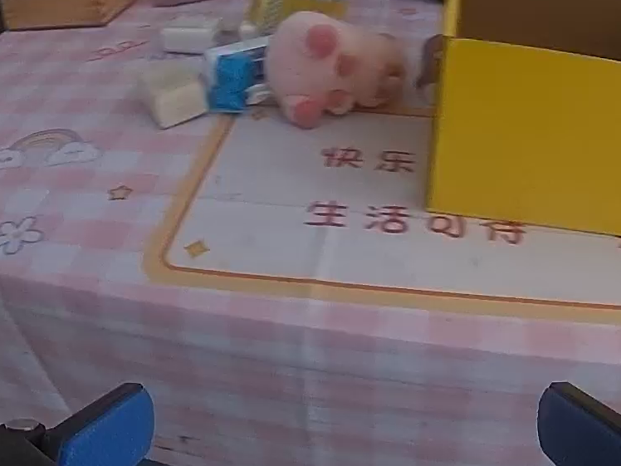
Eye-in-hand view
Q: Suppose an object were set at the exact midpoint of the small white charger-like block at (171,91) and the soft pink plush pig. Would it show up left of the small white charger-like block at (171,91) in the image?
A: no
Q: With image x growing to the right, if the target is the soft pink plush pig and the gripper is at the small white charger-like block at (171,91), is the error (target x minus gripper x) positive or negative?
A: positive
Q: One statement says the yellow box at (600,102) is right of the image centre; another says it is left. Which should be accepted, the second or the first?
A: the first
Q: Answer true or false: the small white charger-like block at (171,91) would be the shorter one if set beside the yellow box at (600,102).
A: true
